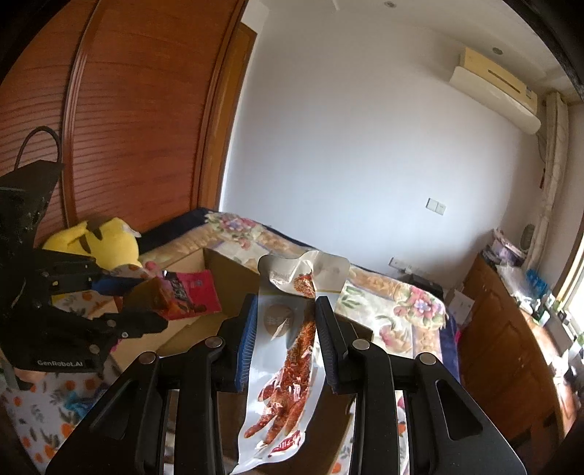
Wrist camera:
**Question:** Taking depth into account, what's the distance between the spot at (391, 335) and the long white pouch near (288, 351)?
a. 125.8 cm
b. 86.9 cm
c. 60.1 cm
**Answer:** b.

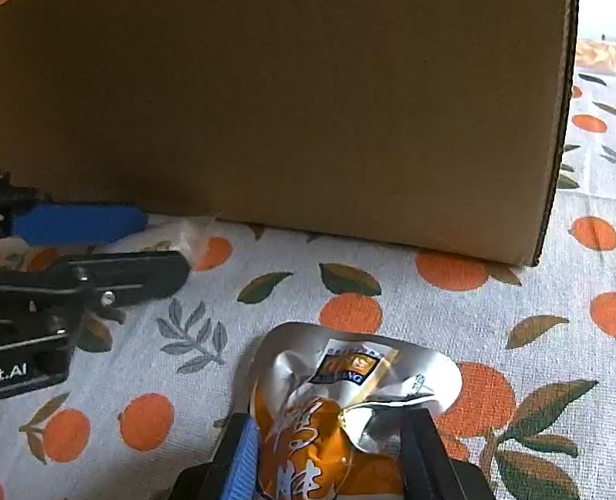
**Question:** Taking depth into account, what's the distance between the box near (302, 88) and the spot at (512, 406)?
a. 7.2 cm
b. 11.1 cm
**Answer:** b.

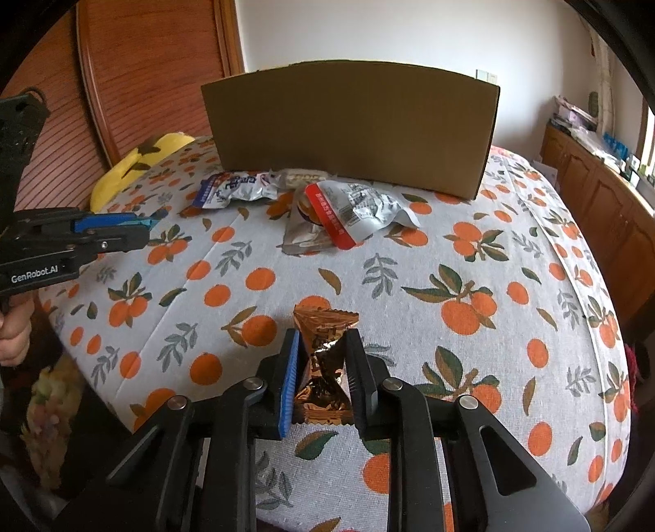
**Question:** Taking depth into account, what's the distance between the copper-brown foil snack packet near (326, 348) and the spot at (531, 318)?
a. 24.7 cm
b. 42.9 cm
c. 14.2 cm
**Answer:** c.

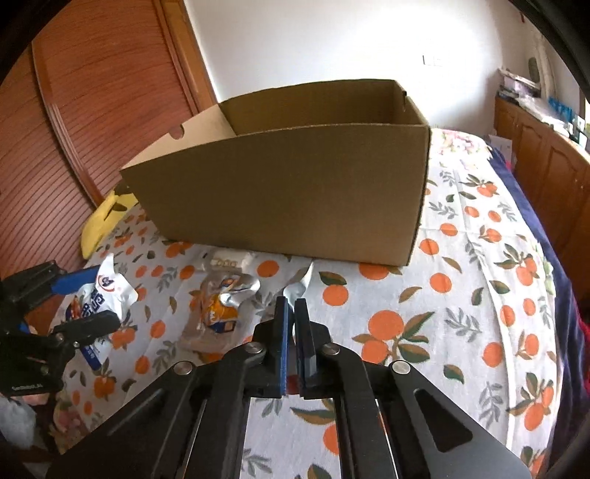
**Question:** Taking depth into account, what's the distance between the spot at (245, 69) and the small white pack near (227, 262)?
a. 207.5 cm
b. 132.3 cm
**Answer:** a.

